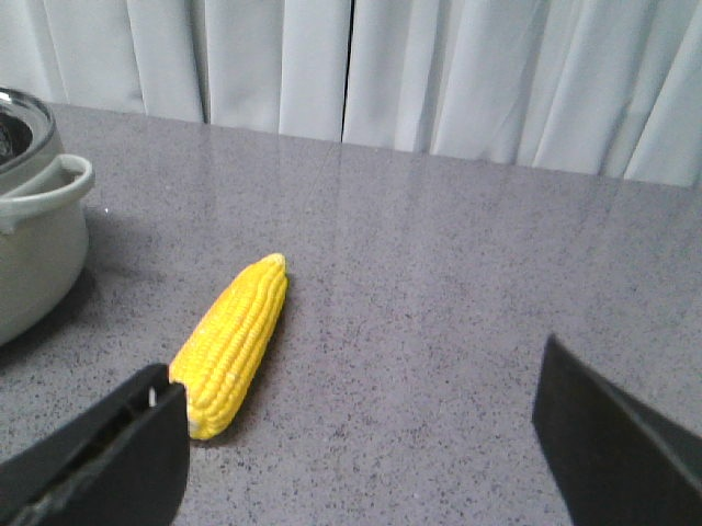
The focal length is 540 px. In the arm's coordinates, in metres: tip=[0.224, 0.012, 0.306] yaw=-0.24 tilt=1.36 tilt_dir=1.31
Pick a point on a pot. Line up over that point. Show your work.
Pot: at (45, 181)
Where the gripper would land: below the picture
Error right in the picture: about -0.195 m
Error up in the picture: about 0.240 m
Picture right, in the arm's axes = (cos(yaw), sin(yaw)) = (cos(-0.24), sin(-0.24)) = (0.971, -0.238)
Picture up, in the arm's axes = (-sin(yaw), cos(yaw)) = (0.238, 0.971)
Move = error right * picture right + error up * picture up = -0.195 * (0.971, -0.238) + 0.240 * (0.238, 0.971) = (-0.132, 0.279) m
Goal = tip + move = (0.224, 0.012) + (-0.132, 0.279) = (0.092, 0.291) m
Length of the move = sqrt((-0.132)^2 + 0.279^2) = 0.309 m
Lined up to begin with (within 0.02 m)? 0.309 >= 0.02, so no
